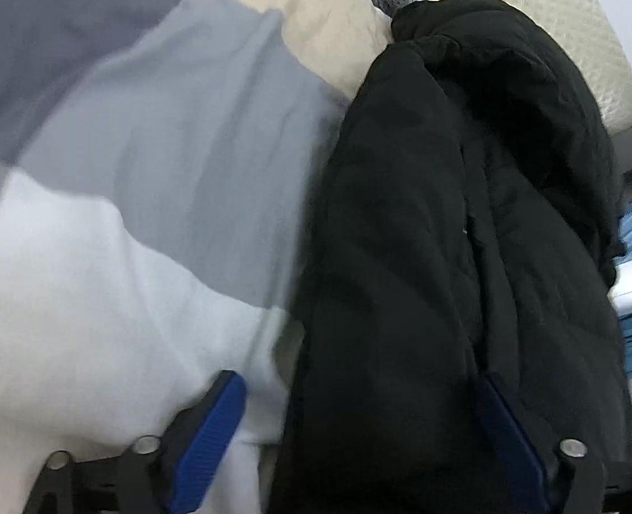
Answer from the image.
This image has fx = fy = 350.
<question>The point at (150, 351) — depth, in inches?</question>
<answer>3.5 inches</answer>
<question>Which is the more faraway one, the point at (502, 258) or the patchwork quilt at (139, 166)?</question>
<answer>the point at (502, 258)</answer>
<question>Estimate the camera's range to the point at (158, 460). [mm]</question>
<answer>64 millimeters</answer>
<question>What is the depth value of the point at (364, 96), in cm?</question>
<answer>16.1 centimeters</answer>
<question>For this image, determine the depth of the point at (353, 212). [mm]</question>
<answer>129 millimeters</answer>
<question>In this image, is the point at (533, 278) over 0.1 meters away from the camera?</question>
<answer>yes</answer>
